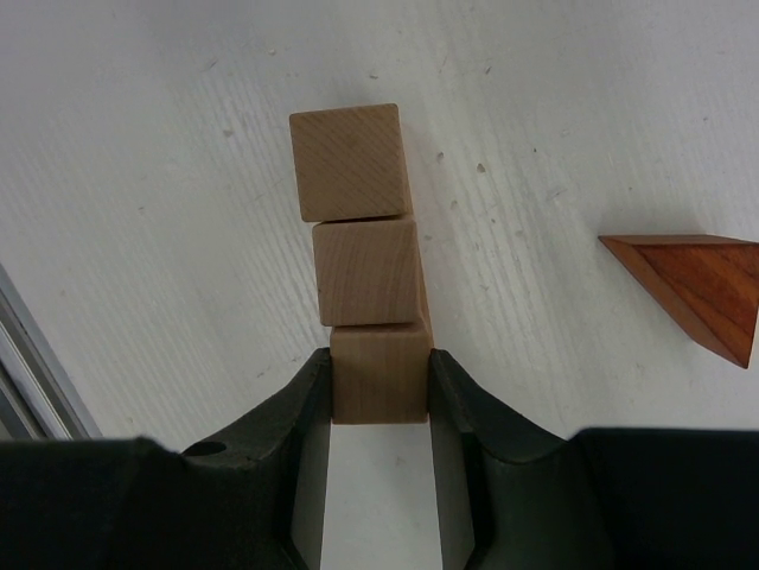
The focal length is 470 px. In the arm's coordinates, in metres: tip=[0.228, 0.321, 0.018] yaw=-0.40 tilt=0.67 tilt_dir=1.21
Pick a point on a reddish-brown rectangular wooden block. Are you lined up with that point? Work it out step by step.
Reddish-brown rectangular wooden block: at (349, 157)
Spot straight below the gripper: (384, 348)
Gap right in the image ≈ -0.009 m
Gap up in the image ≈ 0.058 m
Image right, in the arm's axes = (cos(yaw), sin(yaw)) = (cos(-0.40), sin(-0.40)) = (0.921, -0.389)
Image up, in the arm's axes = (-sin(yaw), cos(yaw)) = (0.389, 0.921)
Move = gap right * image right + gap up * image up = -0.009 * (0.921, -0.389) + 0.058 * (0.389, 0.921) = (0.014, 0.057) m
Target = tip + move = (0.228, 0.321) + (0.014, 0.057) = (0.242, 0.378) m
Length of the move = sqrt(0.014^2 + 0.057^2) = 0.059 m
Lined up (within 0.02 m)? 0.059 >= 0.02, so no
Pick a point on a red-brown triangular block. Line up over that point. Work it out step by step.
Red-brown triangular block: at (702, 278)
Spot straight below the gripper: (384, 348)
Gap right in the image ≈ 0.100 m
Gap up in the image ≈ 0.023 m
Image right, in the arm's axes = (cos(yaw), sin(yaw)) = (cos(-0.40), sin(-0.40)) = (0.921, -0.389)
Image up, in the arm's axes = (-sin(yaw), cos(yaw)) = (0.389, 0.921)
Move = gap right * image right + gap up * image up = 0.100 * (0.921, -0.389) + 0.023 * (0.389, 0.921) = (0.101, -0.018) m
Target = tip + move = (0.228, 0.321) + (0.101, -0.018) = (0.329, 0.303) m
Length of the move = sqrt(0.101^2 + (-0.018)^2) = 0.103 m
Lined up to begin with (within 0.02 m)? 0.103 >= 0.02, so no
